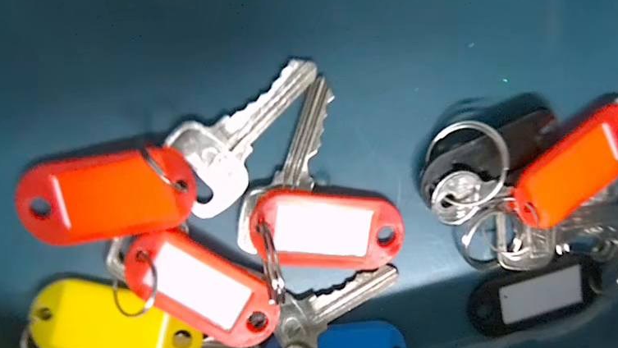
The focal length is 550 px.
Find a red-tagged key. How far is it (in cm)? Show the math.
Location: (110, 195)
Edges: (17, 210), (194, 183)
Span in pixels = sqrt((194 - 17)^2 + (210 - 183)^2) = 179 px
True span ≈ 4.7 cm
Distance from the camera = focal length * true span / span in pixels = 550 * 4.7 / 179 = 14.4 cm
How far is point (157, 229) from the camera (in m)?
0.153
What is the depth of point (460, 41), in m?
0.159
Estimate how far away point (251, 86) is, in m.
0.151
